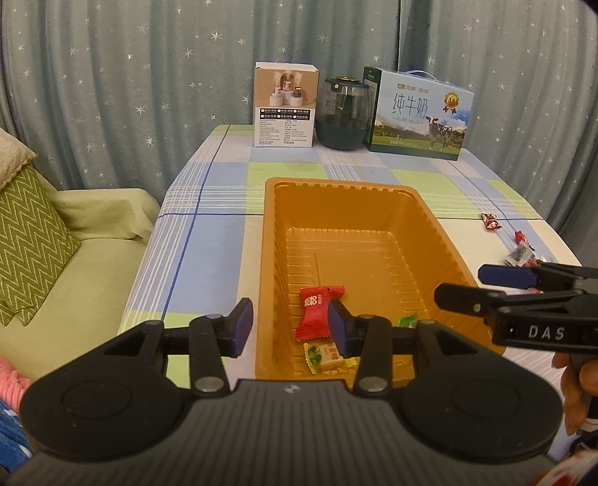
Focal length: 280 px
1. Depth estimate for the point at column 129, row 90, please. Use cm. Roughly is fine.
66 cm
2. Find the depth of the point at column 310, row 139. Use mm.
611 mm
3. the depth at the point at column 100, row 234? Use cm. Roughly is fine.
82 cm
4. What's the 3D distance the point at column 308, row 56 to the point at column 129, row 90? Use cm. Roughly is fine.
55 cm
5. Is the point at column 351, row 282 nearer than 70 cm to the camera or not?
Yep
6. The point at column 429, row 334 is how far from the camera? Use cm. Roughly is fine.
8 cm
